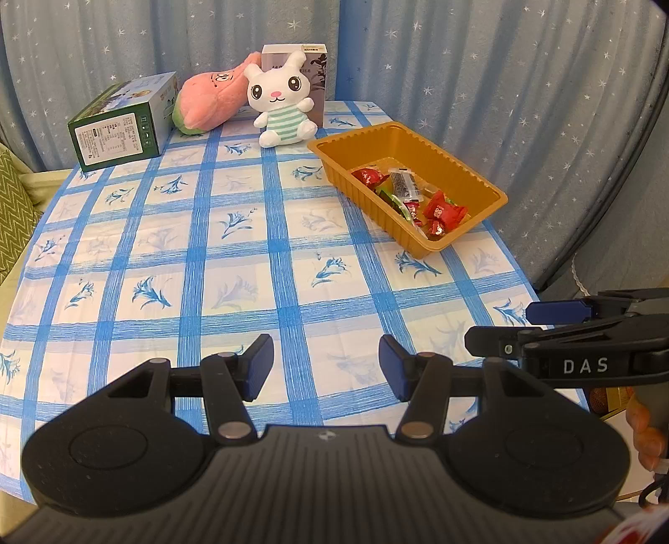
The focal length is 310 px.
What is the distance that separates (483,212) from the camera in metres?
0.404

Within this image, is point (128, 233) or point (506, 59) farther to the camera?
point (506, 59)

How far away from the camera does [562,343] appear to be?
118 mm

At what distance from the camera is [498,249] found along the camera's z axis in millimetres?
447

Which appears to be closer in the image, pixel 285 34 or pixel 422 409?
pixel 422 409

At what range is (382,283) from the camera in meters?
0.393

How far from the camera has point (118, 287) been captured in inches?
13.93

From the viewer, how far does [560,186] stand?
0.943m

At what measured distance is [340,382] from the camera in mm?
305

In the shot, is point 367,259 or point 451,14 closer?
point 367,259

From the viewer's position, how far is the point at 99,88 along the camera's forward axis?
0.718 meters

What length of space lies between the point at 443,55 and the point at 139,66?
89.0 cm

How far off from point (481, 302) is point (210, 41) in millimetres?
908

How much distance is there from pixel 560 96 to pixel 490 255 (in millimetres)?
783

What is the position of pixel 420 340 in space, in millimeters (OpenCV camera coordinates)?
(109, 87, 342)

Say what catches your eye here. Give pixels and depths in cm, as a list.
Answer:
- green box (121, 121): 47.6 cm
- white rabbit plush (282, 107): 53.8 cm
- tall box (318, 75): 56.9 cm
- pink plush (209, 101): 55.6 cm
- orange plastic tray (462, 169): 47.8 cm
- blue checked tablecloth (234, 260): 40.1 cm

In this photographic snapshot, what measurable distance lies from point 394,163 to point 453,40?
0.476 meters

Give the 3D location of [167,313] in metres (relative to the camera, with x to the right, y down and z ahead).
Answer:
(-0.191, 0.059, 0.340)
